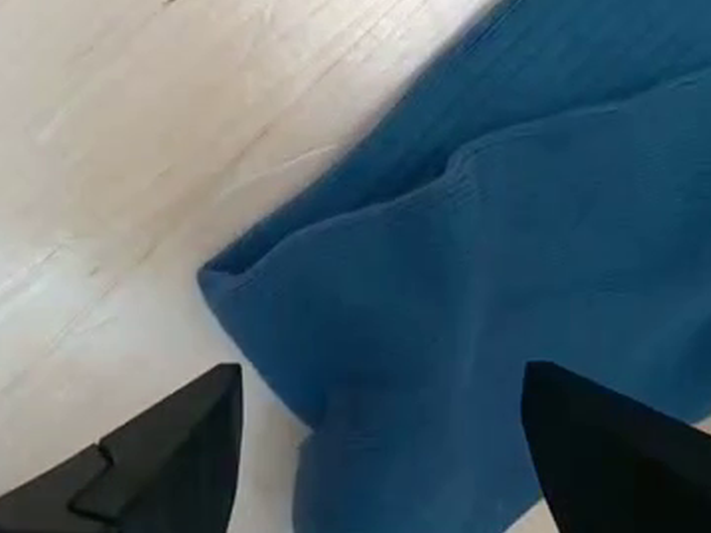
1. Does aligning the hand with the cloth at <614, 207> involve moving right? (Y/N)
Y
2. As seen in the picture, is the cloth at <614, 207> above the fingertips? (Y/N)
Y
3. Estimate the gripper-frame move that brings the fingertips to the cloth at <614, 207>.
0.055m to the right, then 0.021m up, then 0.040m forward
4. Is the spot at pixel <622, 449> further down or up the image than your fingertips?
down
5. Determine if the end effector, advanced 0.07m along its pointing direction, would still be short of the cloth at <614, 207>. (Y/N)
N
